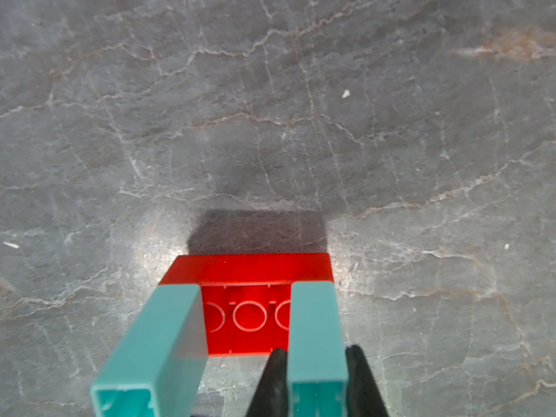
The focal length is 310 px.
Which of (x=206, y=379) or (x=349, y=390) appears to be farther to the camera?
(x=206, y=379)

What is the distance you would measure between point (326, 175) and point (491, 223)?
0.251 ft

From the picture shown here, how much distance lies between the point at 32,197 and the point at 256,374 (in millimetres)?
123

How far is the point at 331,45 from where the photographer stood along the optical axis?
0.354 ft

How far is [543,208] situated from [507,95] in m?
0.051

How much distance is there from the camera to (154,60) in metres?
0.115

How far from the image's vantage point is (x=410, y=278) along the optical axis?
14.0cm

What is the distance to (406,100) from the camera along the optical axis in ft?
0.368

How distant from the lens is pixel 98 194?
13.6cm

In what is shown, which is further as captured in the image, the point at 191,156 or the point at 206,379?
the point at 206,379

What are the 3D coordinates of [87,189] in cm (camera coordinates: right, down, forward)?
(-7.5, -0.8, 13.6)

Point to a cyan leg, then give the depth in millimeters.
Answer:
[316,316], 97 millimeters

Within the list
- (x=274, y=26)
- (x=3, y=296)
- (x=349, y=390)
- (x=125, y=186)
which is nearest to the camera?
(x=349, y=390)

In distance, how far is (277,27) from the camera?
108 mm

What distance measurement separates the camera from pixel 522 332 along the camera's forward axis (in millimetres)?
147

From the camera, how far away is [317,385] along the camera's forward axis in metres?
0.080

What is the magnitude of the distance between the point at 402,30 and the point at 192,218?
107 mm

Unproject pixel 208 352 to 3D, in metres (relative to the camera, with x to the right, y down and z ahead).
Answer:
(-0.024, 0.049, 0.123)
